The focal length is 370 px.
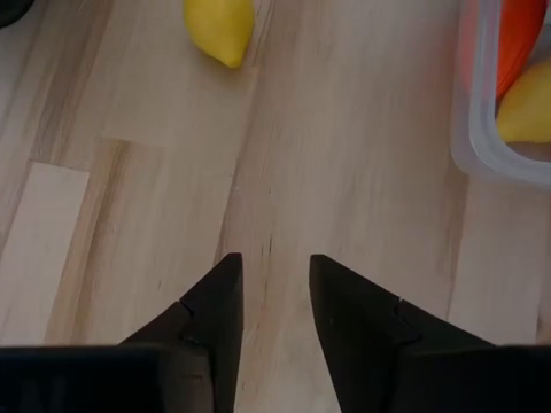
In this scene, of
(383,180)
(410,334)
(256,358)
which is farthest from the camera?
(383,180)

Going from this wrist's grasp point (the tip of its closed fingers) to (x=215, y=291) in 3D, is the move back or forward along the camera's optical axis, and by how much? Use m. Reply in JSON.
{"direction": "back", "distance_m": 0.031}

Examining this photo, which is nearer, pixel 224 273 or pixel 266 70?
pixel 224 273

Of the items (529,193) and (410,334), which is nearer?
(410,334)

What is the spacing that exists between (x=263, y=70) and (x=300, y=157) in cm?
6.6

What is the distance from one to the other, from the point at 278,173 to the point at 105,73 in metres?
0.140

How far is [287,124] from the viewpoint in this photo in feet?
0.801

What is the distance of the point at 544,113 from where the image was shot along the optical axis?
0.676 feet

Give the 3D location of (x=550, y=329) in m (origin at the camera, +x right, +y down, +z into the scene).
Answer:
(0.157, 0.071, 0.224)

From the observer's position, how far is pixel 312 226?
232mm

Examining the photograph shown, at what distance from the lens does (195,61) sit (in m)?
0.251

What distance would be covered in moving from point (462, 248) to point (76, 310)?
23.8 cm

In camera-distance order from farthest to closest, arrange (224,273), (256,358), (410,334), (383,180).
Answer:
1. (383,180)
2. (256,358)
3. (224,273)
4. (410,334)

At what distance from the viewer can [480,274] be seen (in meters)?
0.229

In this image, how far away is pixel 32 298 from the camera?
21.9 centimetres

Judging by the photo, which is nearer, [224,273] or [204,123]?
[224,273]

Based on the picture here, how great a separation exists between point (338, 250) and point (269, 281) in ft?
0.151

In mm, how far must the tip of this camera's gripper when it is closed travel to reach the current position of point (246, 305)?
121

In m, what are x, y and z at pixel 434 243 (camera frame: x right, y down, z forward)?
(0.095, 0.023, 0.232)

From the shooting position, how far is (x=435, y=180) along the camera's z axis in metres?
0.239

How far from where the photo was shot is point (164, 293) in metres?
0.222

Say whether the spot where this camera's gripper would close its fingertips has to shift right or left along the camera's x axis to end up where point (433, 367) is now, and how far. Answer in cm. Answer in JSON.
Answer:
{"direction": "right", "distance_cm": 2.0}

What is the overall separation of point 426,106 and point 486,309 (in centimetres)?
12.9

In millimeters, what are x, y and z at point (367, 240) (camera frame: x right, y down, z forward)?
(55, 21, 231)

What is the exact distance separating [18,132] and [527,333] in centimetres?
34.3

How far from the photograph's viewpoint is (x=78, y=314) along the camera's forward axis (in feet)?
0.716

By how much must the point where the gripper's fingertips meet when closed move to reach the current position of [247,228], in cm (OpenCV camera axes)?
(-1.9, -0.6, 12.1)
